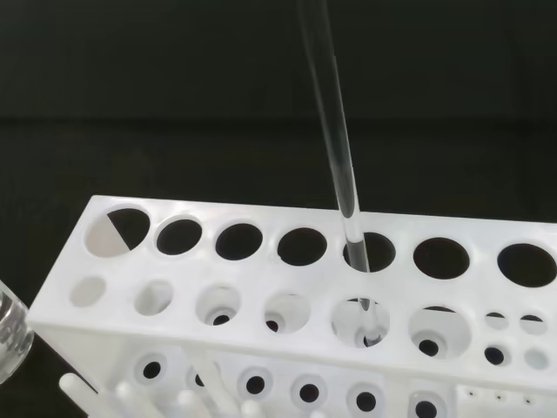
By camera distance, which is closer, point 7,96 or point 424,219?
point 424,219

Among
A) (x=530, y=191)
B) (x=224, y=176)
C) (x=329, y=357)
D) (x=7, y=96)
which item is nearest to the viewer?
(x=329, y=357)

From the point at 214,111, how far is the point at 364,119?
12.1 centimetres

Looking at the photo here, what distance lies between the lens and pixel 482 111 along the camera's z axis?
0.386 metres

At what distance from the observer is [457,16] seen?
18.22 inches

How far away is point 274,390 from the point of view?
27.2 cm

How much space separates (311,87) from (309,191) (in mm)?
112

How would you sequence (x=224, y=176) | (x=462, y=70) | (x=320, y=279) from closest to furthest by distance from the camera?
(x=320, y=279) < (x=224, y=176) < (x=462, y=70)

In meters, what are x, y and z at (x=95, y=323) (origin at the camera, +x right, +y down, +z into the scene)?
(-0.075, 0.046, 0.217)

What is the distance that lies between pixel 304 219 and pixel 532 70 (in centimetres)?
27.0

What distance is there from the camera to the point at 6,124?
0.462 m

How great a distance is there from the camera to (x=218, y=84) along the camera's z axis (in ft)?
1.487

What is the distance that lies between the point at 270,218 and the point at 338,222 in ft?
0.101

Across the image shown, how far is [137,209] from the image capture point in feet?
0.846

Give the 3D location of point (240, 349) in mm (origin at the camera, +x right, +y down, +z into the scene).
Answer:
(-15, 53, 202)

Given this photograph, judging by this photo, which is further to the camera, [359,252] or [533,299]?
[359,252]

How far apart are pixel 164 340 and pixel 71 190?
22.6 cm

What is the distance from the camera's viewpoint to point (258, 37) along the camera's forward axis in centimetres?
49.0

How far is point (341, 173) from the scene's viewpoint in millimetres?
193

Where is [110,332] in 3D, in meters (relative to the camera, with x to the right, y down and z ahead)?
(-0.069, 0.049, 0.215)

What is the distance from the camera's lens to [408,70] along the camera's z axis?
427 mm

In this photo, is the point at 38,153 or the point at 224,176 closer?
the point at 224,176

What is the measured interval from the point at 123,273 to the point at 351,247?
0.099 meters
